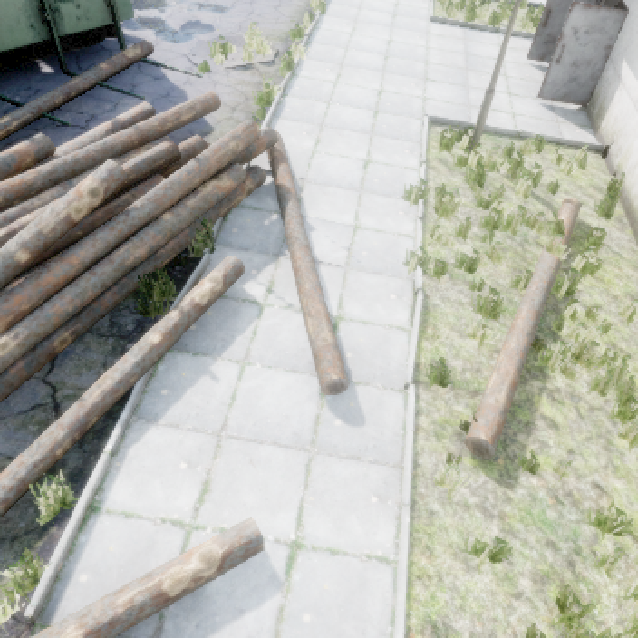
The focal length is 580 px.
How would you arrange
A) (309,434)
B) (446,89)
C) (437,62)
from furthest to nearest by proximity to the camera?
(437,62) > (446,89) > (309,434)

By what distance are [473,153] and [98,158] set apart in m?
6.39

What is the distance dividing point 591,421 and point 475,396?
1.44m

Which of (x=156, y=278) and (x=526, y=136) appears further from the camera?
(x=526, y=136)

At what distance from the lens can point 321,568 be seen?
569cm

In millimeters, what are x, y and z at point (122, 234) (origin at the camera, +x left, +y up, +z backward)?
(2457, 1095, -7382)

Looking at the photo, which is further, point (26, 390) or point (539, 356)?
point (539, 356)

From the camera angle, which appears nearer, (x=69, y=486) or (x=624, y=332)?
(x=69, y=486)

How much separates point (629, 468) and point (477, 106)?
872 centimetres

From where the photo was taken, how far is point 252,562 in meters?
5.68

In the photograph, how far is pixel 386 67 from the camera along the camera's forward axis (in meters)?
13.3

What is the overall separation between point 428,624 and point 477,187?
7.07 meters

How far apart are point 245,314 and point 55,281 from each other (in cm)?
227

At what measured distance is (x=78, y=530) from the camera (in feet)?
18.9

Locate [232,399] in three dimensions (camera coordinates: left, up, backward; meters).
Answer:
(0.97, -0.89, -6.83)

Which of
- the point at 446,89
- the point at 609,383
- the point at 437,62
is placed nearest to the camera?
the point at 609,383

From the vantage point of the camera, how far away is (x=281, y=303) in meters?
7.90

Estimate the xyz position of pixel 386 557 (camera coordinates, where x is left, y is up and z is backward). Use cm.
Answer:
(-67, -226, -580)

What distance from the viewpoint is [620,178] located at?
34.5 ft

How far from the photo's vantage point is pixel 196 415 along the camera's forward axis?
6.65m

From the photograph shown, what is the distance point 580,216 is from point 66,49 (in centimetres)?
1066

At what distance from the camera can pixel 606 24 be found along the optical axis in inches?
449

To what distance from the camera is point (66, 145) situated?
874cm
